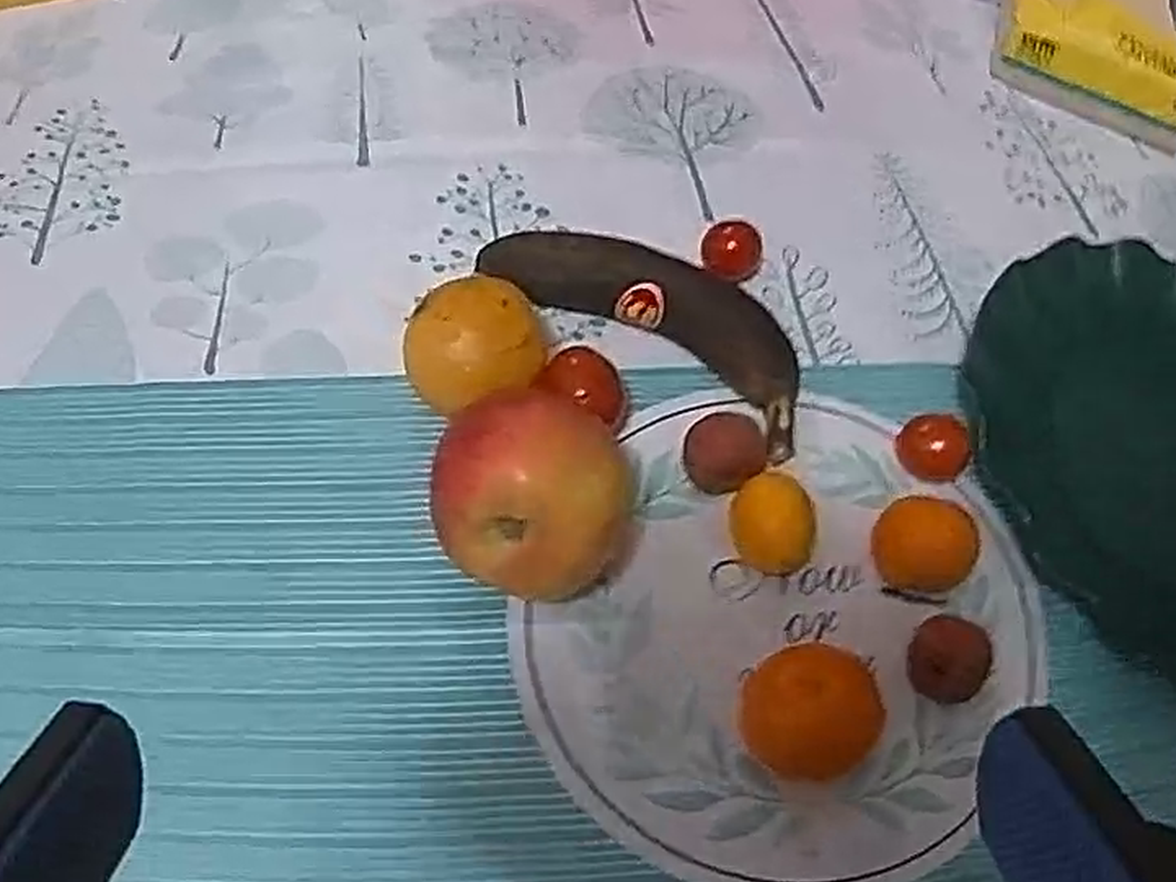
pos of the yellow tissue pack relative to cam, x right, y down, z forward, in centimetres
Answer:
33.7, -23.7, 51.7
Determine the 3D coordinates of the red apple in the camera frame, defined as x right, y down, z forward, and express them in centimetres.
Answer:
-0.4, 1.7, 31.5
position of the dark banana wrt camera, x right, y down, z forward, units centimetres?
Answer:
4.4, -4.7, 40.6
